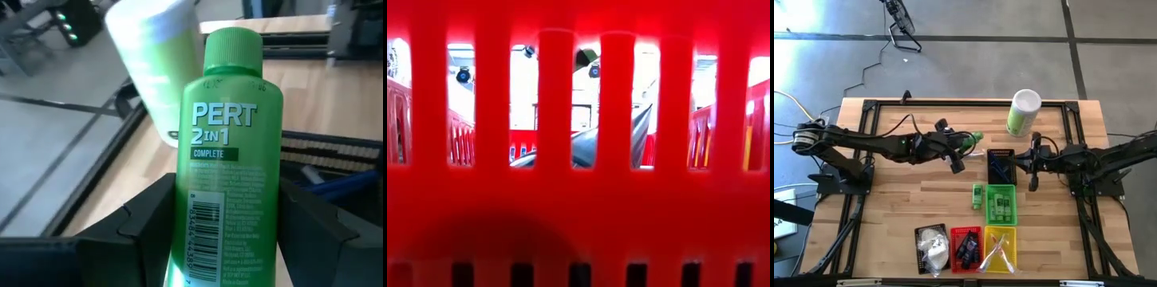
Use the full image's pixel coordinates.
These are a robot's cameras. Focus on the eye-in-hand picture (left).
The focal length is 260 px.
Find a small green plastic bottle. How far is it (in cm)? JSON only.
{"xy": [227, 151], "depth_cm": 8.7}
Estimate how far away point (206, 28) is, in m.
0.683
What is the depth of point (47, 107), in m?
2.389
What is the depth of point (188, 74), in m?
0.329
